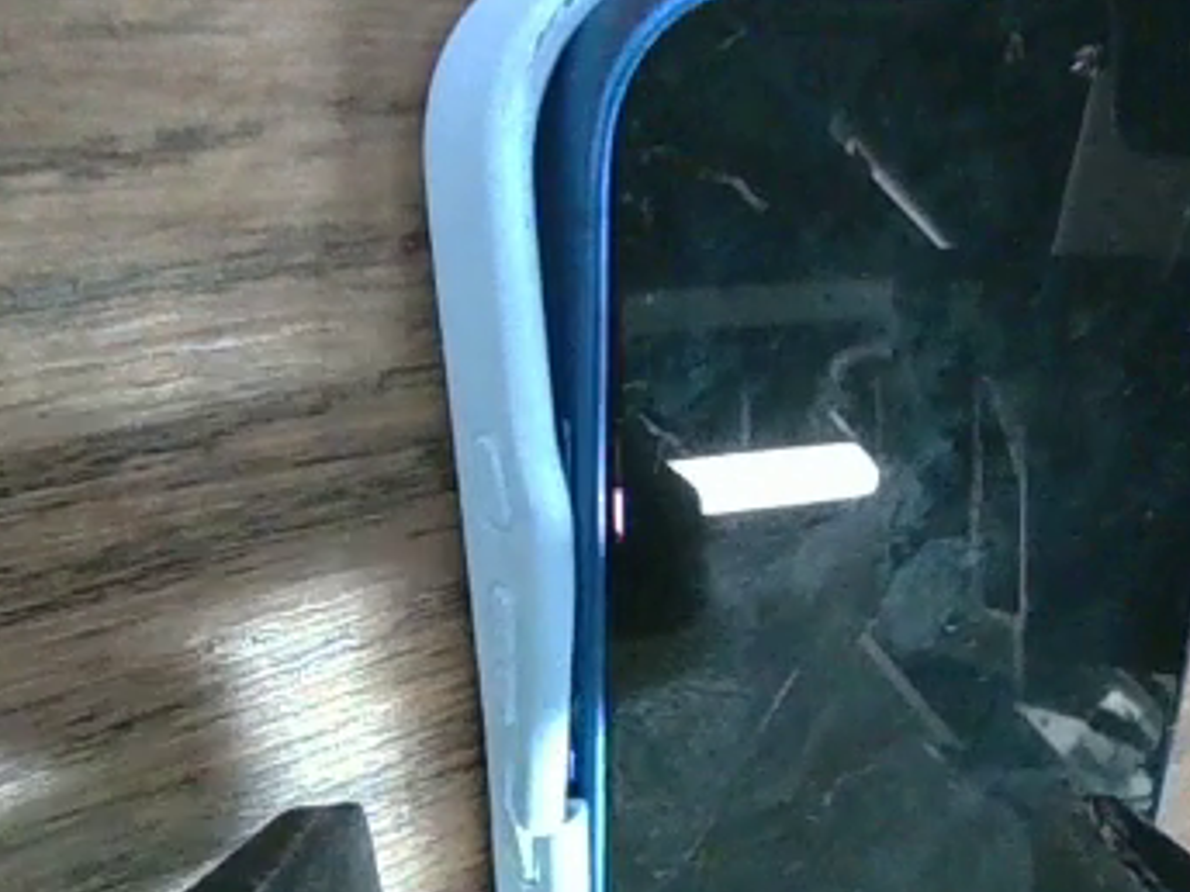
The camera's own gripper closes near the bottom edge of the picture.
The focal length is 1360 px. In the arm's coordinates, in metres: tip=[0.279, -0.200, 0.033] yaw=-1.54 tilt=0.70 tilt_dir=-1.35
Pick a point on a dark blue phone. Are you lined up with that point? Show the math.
Dark blue phone: pixel (901, 229)
Spot straight below the gripper: (605, 805)
Gap right in the picture ~ 0.025 m
Gap up in the picture ~ 0.042 m
Picture right, in the arm's axes = (cos(yaw), sin(yaw)) = (cos(-1.54), sin(-1.54)) = (0.031, -1.000)
Picture up, in the arm's axes = (-sin(yaw), cos(yaw)) = (1.000, 0.031)
Move = gap right * picture right + gap up * picture up = 0.025 * (0.031, -1.000) + 0.042 * (1.000, 0.031) = (0.043, -0.024) m
New position = tip + move = (0.279, -0.200) + (0.043, -0.024) = (0.322, -0.224) m
Distance to move = sqrt(0.043**2 + (-0.024)**2) = 0.049 m
Lined up (within 0.02 m)? 0.049 >= 0.02, so no
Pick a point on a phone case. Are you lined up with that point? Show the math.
Phone case: pixel (492, 74)
Spot straight below the gripper: (605, 805)
Gap right in the picture ~ -0.003 m
Gap up in the picture ~ 0.055 m
Picture right, in the arm's axes = (cos(yaw), sin(yaw)) = (cos(-1.54), sin(-1.54)) = (0.031, -1.000)
Picture up, in the arm's axes = (-sin(yaw), cos(yaw)) = (1.000, 0.031)
Move = gap right * picture right + gap up * picture up = -0.003 * (0.031, -1.000) + 0.055 * (1.000, 0.031) = (0.055, 0.005) m
New position = tip + move = (0.279, -0.200) + (0.055, 0.005) = (0.334, -0.195) m
Distance to move = sqrt(0.055**2 + 0.005**2) = 0.055 m
Lined up (within 0.02 m)? 0.055 >= 0.02, so no
